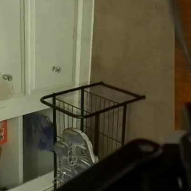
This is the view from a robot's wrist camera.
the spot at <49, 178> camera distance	1968mm.
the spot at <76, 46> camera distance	1793mm.
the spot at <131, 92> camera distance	1698mm.
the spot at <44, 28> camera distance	1634mm.
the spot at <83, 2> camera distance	1731mm.
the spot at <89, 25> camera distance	1793mm.
